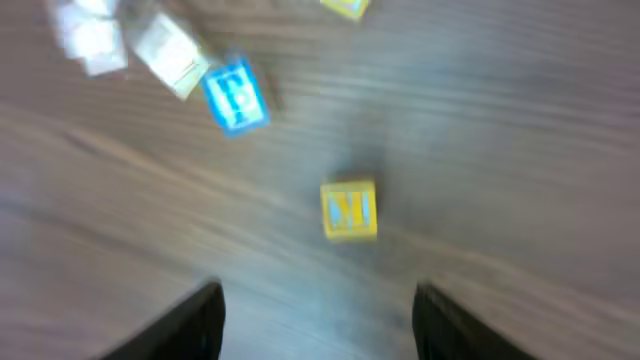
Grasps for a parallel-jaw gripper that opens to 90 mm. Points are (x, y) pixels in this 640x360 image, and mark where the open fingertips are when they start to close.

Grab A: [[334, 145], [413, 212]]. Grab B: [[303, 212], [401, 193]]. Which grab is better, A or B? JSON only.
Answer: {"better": "B", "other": "slips"}

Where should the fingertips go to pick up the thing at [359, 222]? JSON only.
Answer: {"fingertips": [[313, 203], [392, 201]]}

